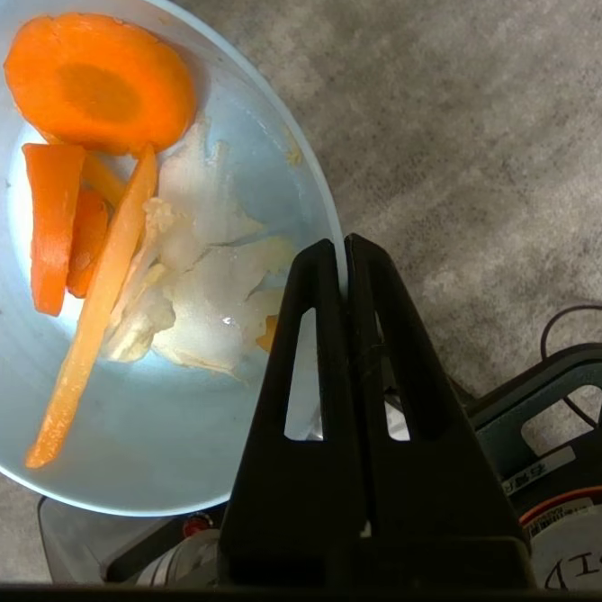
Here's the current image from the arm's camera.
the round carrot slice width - 3 cm
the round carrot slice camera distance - 13 cm
